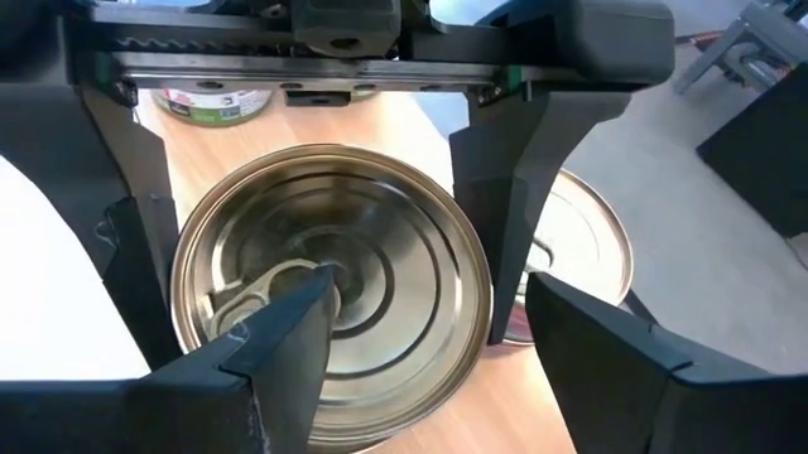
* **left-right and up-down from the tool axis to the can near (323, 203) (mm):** 32 left; 21 up
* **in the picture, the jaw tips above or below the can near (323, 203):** below
